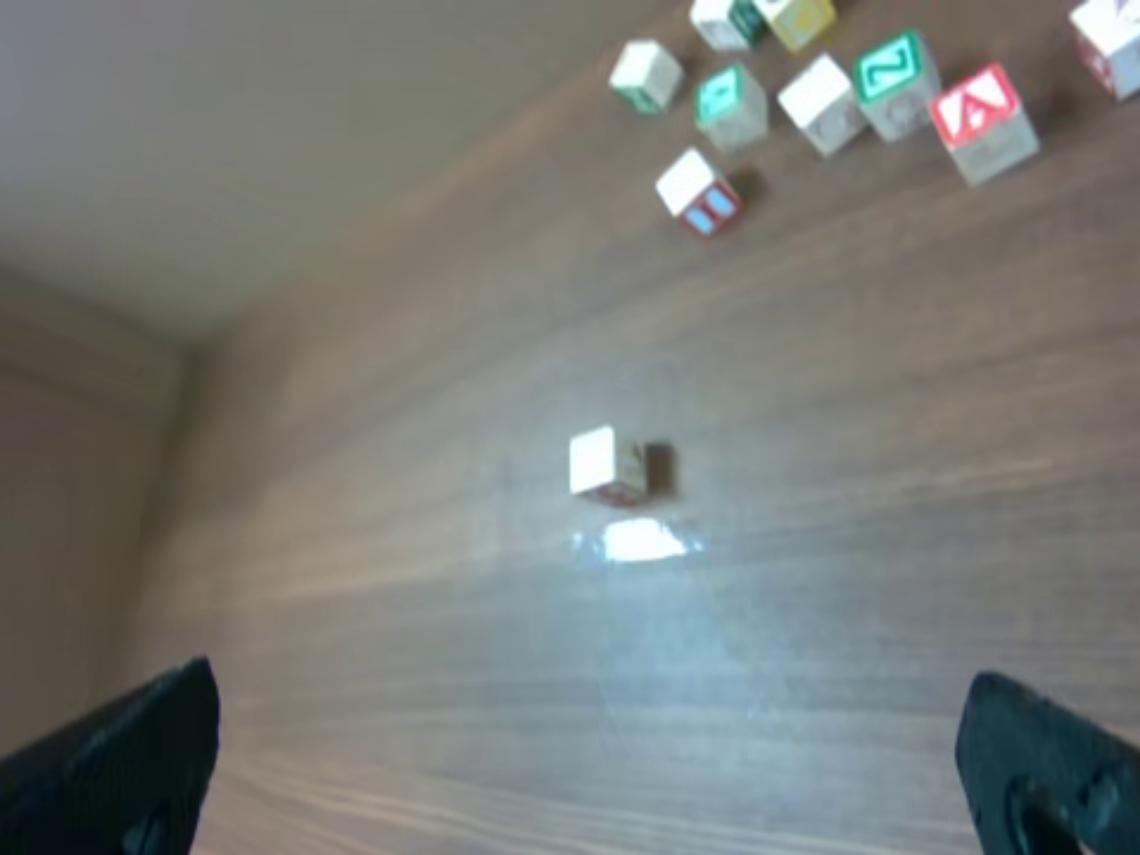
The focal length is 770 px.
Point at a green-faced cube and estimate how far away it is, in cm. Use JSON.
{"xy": [894, 70], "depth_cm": 35.5}
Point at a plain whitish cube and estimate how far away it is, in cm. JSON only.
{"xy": [815, 98], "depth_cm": 38.3}
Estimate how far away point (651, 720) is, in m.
0.364
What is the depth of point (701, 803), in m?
0.334
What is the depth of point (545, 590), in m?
0.440
